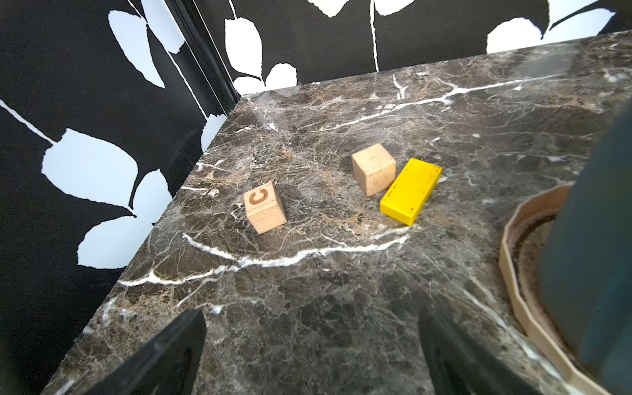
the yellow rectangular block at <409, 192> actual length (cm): 5.8
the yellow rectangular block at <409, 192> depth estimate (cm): 18.6
